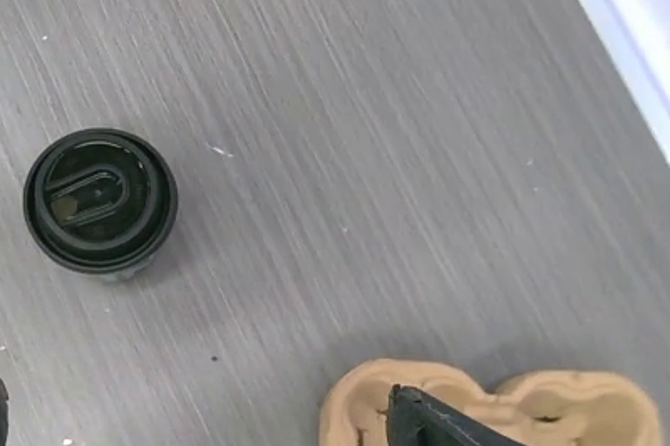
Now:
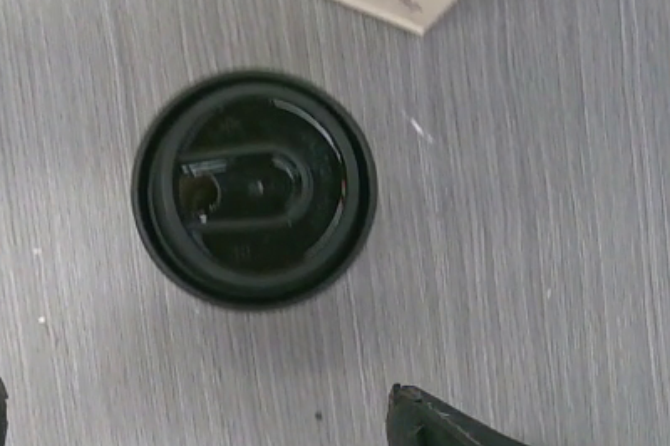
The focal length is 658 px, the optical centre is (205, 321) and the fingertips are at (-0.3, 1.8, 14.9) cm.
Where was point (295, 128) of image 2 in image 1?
[108, 153]
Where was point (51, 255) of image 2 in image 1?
out of view
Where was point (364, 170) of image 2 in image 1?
[158, 166]
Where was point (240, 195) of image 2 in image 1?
[88, 199]
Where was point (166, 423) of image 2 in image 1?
[109, 395]
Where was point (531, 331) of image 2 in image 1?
[343, 257]
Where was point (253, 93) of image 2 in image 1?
[78, 141]
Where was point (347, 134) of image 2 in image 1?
[138, 146]
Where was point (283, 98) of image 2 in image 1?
[95, 139]
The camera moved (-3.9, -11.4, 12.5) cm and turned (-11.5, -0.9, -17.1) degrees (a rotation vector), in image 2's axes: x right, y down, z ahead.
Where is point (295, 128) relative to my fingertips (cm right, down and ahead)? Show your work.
Same point in image 1: (108, 153)
Lens distortion: small
Without the rotation = (108, 153) rotated by (11.5, 0.9, 17.1) degrees = (190, -17)
Parallax in y = -17 - 128 = -145 px
Pixels from centre = -17 - 321 = -338 px
Depth = (focal length * move down - pixels from centre * move ahead) / parallax = (658 * (-11.4) - (-338) * 12.5) / (-145) = (-7501.2 - (-4225)) / (-145) = -3276.2 / (-145) = 22.6 cm
Right of the camera = (x - centre x) * depth / focal length = (295 - 205) * 22.6 / 658 = 3.1 cm
Down from the camera = (y - centre y) * depth / focal length = (128 - 321) * 22.6 / 658 = -6.6 cm
From the fingertips = (right, down, depth) - fingertips = (3.1, -6.6, 22.6) - (-0.3, 1.8, 14.9) = (3.4, -8.4, 7.7) cm
Would the fingertips close on that exact spot? no
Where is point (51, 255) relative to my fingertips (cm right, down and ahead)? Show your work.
Same point in image 1: out of view, so can't triangulate
Depth by eye: about 33.1 cm
Right of the camera = (x - centre x) * depth / focal length = (51 - 205) * 33.1 / 658 = -7.7 cm
Down from the camera = (y - centre y) * depth / focal length = (255 - 321) * 33.1 / 658 = -3.3 cm
From the fingertips = (right, down, depth) - fingertips = (-7.7, -3.3, 33.1) - (-0.3, 1.8, 14.9) = (-7.4, -5.1, 18.2) cm
Would the fingertips close on that exact spot? no
